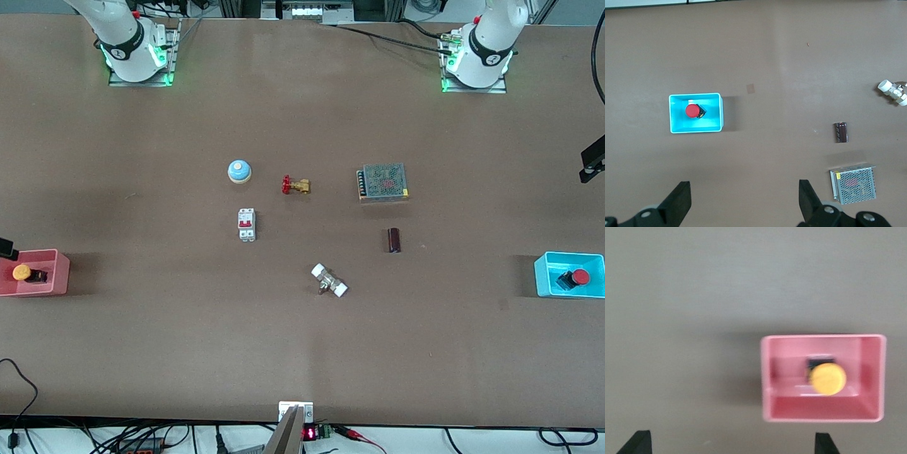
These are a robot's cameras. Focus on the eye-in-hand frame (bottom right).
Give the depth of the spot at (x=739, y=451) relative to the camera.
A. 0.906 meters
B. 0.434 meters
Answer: B
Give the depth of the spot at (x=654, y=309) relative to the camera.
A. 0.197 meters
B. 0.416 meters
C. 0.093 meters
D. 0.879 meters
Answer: B
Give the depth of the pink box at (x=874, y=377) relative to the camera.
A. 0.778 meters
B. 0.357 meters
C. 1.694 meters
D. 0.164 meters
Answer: B
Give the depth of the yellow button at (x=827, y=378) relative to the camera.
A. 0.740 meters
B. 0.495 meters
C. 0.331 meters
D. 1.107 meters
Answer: C
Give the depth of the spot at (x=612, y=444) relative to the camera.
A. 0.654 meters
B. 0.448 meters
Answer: B
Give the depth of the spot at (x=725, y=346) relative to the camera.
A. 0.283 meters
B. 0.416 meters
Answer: B
